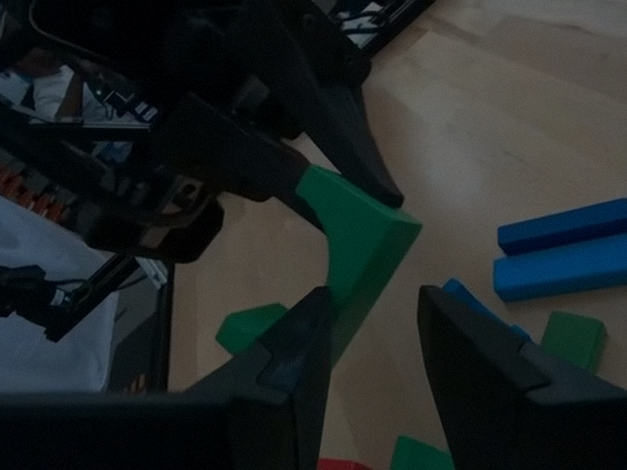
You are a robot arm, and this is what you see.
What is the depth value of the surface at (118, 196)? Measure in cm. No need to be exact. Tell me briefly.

18 centimetres from the camera.

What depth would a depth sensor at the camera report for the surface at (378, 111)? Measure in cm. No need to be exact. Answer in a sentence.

That's 50 centimetres.

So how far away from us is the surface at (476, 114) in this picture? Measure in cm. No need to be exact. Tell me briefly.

Close to 38 centimetres.

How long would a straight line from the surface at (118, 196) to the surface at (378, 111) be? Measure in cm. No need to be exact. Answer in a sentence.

It's about 38 centimetres.

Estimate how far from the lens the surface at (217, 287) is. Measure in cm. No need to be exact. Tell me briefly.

Around 50 centimetres.

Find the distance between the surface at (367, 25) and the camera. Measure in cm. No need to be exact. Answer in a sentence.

I'd say 61 centimetres.

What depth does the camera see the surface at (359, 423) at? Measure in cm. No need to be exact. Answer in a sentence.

I'd estimate 27 centimetres.

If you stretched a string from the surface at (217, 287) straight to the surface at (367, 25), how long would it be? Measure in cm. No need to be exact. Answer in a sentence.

It comes to 43 centimetres.

